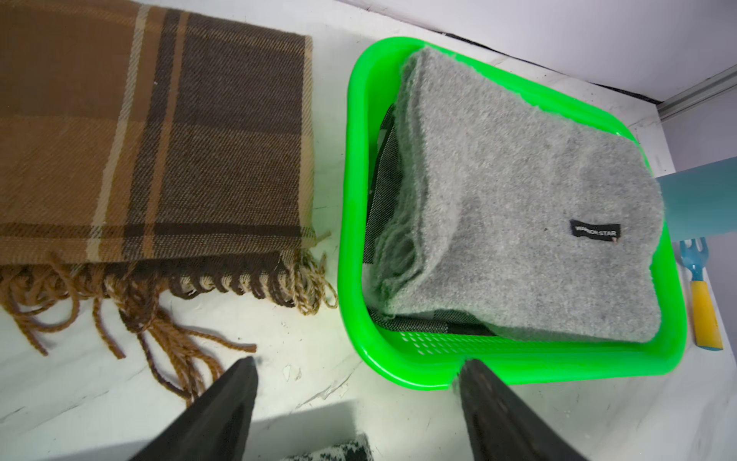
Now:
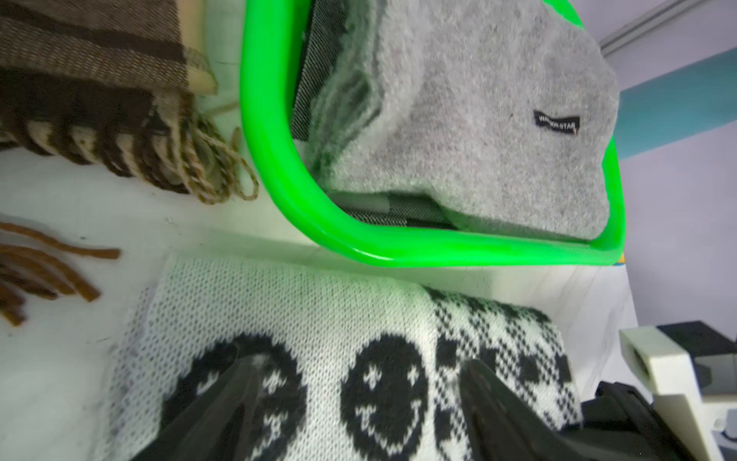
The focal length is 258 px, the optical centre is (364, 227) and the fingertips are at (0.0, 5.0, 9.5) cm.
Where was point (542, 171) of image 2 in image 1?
[580, 278]
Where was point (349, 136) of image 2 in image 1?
[401, 284]
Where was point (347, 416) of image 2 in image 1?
out of view
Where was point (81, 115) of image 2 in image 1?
[244, 268]
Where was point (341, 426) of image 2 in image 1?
out of view
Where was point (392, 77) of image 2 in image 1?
[431, 244]
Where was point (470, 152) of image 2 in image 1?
[499, 278]
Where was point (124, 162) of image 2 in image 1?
[262, 292]
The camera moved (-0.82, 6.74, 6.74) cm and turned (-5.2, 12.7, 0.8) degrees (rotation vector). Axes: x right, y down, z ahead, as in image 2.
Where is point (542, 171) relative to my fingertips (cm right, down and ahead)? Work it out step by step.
Match in image 1: (580, 278)
Lens distortion: small, but non-square pixels can throw off triangulation
Depth by eye ≈ 23.6 cm
Right of the camera ≈ 16.2 cm
Down from the camera ≈ -4.7 cm
Offset = (right, down, depth) - fingertips = (16.2, -4.7, 23.6) - (0.0, 5.0, 9.5) = (16.2, -9.7, 14.1) cm
Would the fingertips close on that exact spot? no
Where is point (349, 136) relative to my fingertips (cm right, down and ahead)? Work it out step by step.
Match in image 1: (401, 284)
Lens distortion: small, but non-square pixels can throw off triangulation
Depth by eye ≈ 14.0 cm
Right of the camera ≈ -0.8 cm
Down from the camera ≈ -4.6 cm
Offset = (right, down, depth) - fingertips = (-0.8, -4.6, 14.0) - (0.0, 5.0, 9.5) = (-0.8, -9.6, 4.5) cm
Would the fingertips close on that exact spot? no
